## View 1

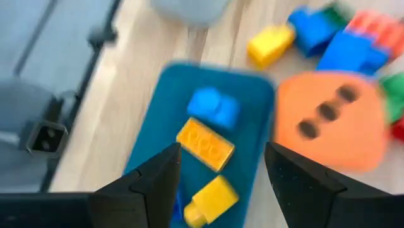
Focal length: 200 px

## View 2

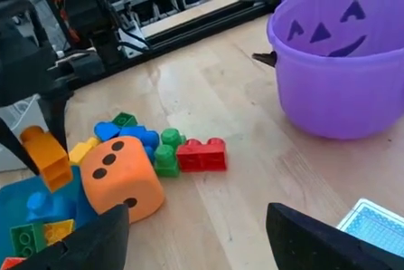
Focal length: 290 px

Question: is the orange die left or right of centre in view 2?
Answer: Left

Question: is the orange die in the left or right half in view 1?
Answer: Right

